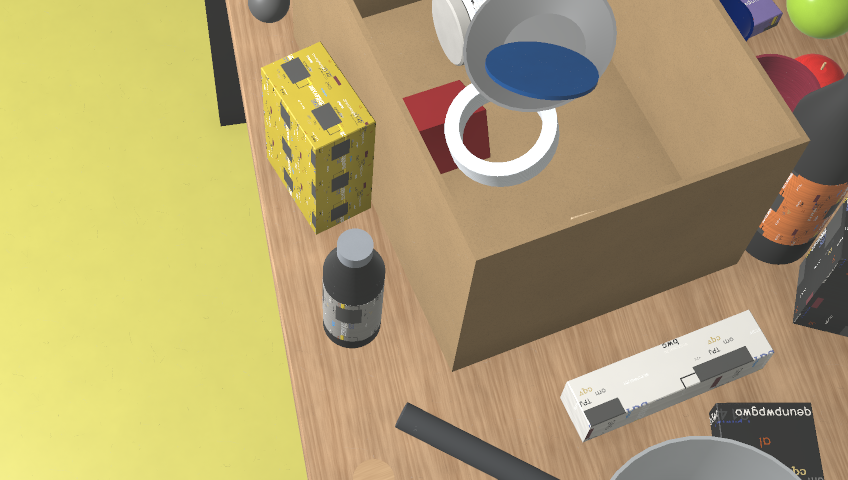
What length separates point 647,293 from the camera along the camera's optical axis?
4.091 feet

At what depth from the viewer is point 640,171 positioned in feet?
4.330

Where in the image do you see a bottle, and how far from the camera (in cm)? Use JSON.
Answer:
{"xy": [353, 290], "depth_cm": 111.6}

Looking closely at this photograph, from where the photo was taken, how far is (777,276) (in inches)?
50.30

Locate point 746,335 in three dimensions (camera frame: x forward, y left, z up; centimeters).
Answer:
(120.1, -29.0, -8.6)

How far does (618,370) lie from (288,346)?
0.971 feet

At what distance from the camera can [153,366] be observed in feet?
6.921

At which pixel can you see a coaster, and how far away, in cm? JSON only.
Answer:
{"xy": [541, 70], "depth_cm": 115.8}

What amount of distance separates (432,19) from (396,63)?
0.224 feet

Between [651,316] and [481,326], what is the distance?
0.642ft

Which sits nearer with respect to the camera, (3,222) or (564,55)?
(564,55)

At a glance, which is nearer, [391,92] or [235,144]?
[391,92]

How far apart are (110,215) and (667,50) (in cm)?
123.7

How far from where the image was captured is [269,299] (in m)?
2.178

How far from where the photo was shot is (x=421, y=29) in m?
1.384

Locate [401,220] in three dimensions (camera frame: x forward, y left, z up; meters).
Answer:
(1.198, 0.020, 0.017)

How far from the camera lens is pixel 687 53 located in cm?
122.3

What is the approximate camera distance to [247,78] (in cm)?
134.5

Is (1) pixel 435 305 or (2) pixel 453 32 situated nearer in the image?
(1) pixel 435 305
